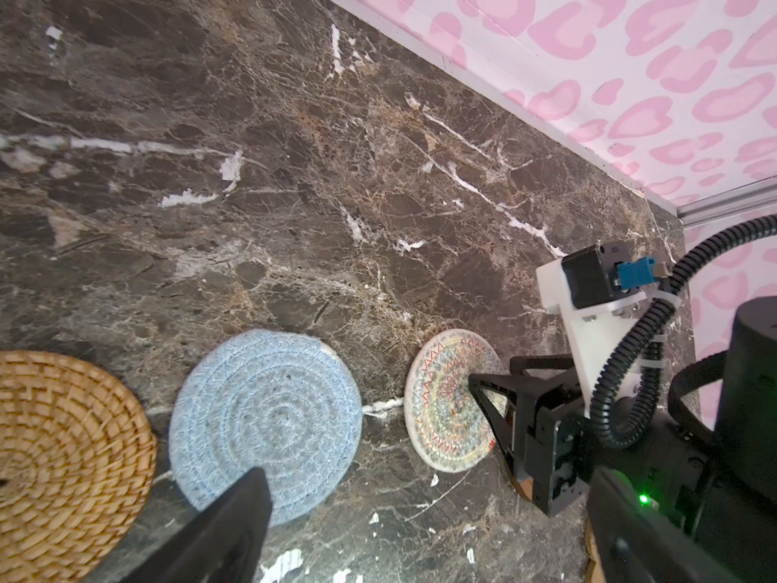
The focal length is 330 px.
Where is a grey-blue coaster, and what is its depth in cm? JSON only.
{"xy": [268, 407], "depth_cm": 19.9}
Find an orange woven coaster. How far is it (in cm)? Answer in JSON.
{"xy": [60, 447], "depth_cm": 15.3}
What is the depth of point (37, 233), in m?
0.162
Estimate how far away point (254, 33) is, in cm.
23.1
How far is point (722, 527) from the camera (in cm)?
14.0
